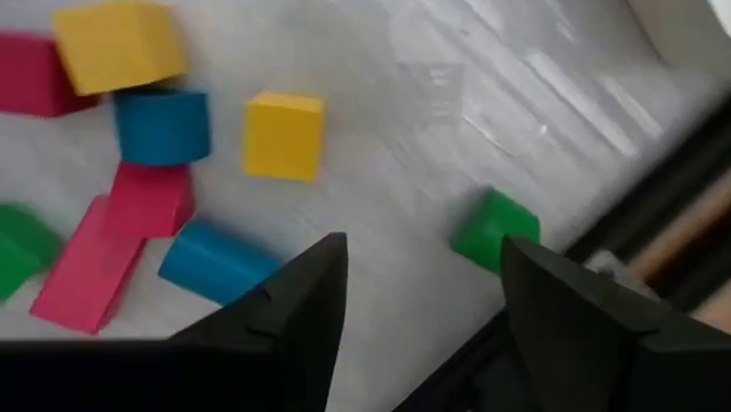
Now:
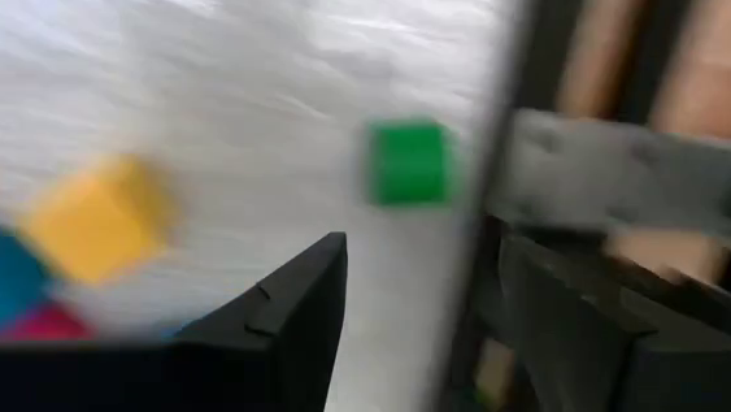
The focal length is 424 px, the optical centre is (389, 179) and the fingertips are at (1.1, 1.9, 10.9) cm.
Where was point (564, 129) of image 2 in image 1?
[621, 276]
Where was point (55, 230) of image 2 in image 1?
[252, 115]
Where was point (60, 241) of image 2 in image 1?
[251, 127]
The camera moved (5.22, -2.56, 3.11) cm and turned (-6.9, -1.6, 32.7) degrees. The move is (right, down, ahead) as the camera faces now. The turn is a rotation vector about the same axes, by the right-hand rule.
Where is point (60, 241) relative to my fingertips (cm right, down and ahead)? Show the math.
In image 1: (251, 127)
Lens distortion: small
Without the rotation = (251, 127) rotated by (6.9, 1.6, -32.7) degrees = (242, 158)
Parallax in x = 242 - 60 = 182 px
Pixels from centre = 242 - 389 = -147 px
Depth = (focal length × move right - pixels from centre × move ahead) / parallax = (424 × 5.22 - (-147) × 3.11) / 182 = (2213.28 - (-457.17)) / 182 = 2670.45 / 182 = 14.7 cm
Right of the camera ≈ -11.6 cm
Down from the camera ≈ 2.2 cm
Offset = (right, down, depth) - fingertips = (-11.6, 2.2, 14.7) - (1.1, 1.9, 10.9) = (-12.7, 0.3, 3.8) cm
Is that point where the fingertips would close? no
